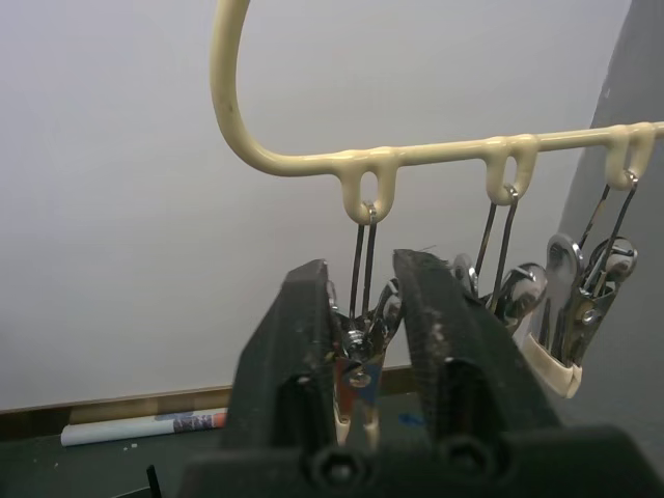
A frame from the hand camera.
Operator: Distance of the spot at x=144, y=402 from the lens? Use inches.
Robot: 36.7 in
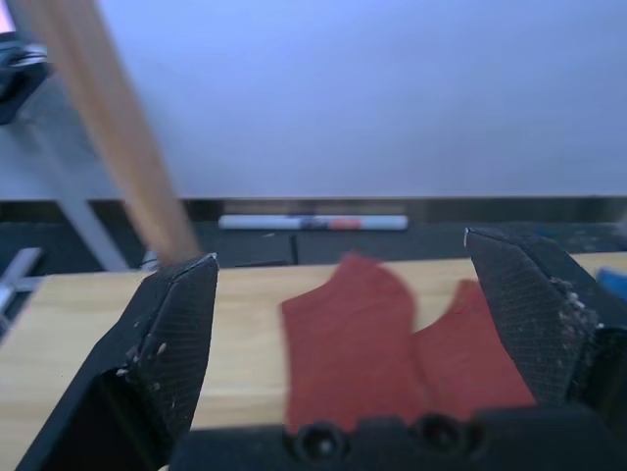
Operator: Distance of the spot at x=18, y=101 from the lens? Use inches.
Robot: 26.3 in
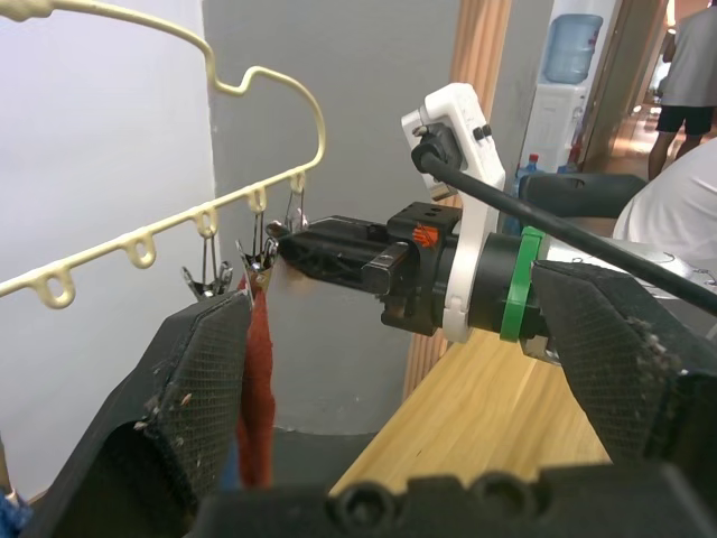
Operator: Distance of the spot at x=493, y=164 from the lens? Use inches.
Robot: 7.9 in
